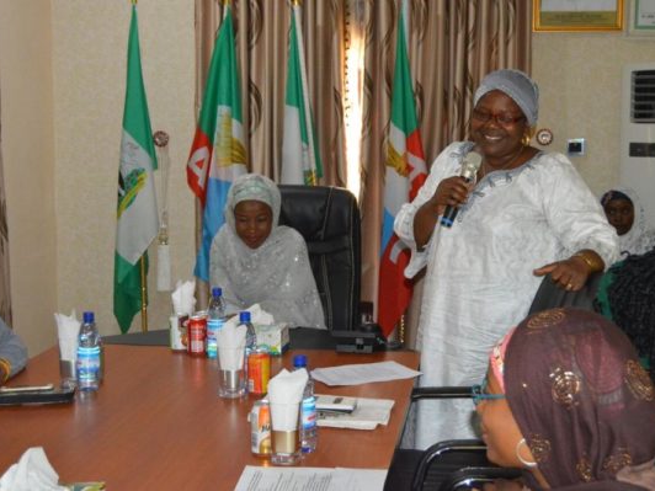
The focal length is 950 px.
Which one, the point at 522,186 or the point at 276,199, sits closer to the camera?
the point at 522,186

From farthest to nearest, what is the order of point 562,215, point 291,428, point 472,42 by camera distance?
point 472,42, point 562,215, point 291,428

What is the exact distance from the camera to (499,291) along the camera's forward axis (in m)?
2.89

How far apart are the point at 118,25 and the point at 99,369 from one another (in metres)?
2.88

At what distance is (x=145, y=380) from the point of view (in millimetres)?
2605

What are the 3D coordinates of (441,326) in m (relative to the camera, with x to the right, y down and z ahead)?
(0.36, 0.26, 3.02)

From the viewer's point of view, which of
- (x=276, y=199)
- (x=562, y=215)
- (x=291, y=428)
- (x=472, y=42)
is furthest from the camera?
(x=472, y=42)

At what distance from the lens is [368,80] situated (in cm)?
466

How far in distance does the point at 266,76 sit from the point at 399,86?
0.67m

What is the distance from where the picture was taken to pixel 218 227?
4.63 metres

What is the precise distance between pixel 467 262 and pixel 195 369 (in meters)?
0.89

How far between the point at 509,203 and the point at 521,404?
58.9 inches

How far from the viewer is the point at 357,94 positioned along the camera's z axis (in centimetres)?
476

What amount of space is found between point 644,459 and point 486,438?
29cm

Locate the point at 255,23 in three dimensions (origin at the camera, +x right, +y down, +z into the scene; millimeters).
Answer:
(-355, -1092, 4661)

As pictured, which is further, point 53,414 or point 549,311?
point 53,414

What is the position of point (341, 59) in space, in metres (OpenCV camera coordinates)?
(0.07, -0.92, 4.68)

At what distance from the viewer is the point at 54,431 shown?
216cm

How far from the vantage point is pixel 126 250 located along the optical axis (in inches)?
186

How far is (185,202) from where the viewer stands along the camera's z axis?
503cm

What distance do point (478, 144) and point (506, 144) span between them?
0.11m

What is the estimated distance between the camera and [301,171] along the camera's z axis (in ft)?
15.2

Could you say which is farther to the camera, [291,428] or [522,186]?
[522,186]
